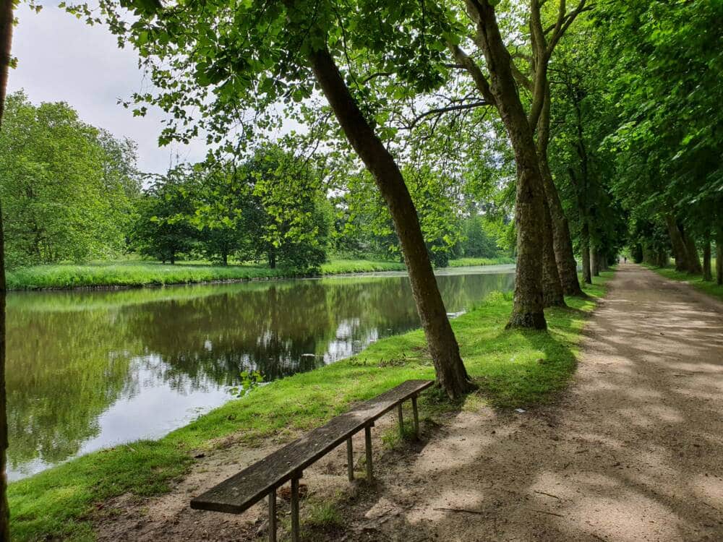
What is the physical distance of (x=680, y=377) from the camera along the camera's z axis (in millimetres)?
6656

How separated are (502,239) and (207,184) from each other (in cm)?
2552

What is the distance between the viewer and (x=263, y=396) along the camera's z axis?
26.1 ft

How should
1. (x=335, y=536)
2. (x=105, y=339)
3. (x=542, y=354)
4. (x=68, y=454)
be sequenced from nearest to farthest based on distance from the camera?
(x=335, y=536)
(x=68, y=454)
(x=542, y=354)
(x=105, y=339)

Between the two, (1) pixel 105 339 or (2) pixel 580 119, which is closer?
(1) pixel 105 339

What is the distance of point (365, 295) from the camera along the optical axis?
91.1ft

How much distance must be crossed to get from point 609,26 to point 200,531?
1632cm

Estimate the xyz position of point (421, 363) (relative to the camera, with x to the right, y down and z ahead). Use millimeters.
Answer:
(1288, 1967, 9273)

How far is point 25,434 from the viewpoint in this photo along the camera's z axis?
6879 millimetres

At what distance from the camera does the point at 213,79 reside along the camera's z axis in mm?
4027

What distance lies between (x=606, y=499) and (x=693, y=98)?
8347 millimetres

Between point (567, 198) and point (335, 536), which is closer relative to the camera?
point (335, 536)

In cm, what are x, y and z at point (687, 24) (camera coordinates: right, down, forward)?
(627, -473, 834)

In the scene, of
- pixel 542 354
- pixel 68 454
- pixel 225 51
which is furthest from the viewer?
pixel 542 354

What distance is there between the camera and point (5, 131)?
33.1 m

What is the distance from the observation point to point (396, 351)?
1080 cm

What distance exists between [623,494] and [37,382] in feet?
36.4

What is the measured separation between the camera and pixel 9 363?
11.1 meters

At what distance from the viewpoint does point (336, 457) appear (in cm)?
475

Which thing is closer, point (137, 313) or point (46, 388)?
point (46, 388)

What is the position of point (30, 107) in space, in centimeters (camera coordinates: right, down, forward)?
(-2711, -1342, 3562)

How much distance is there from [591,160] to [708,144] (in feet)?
42.8

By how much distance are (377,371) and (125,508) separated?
5420mm
